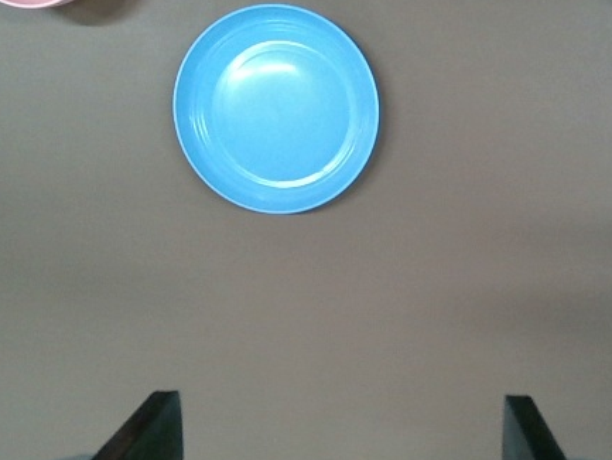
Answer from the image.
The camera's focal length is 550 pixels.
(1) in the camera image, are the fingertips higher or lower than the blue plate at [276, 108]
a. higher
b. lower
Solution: b
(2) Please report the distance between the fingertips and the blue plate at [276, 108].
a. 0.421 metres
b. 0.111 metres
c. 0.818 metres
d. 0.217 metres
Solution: a
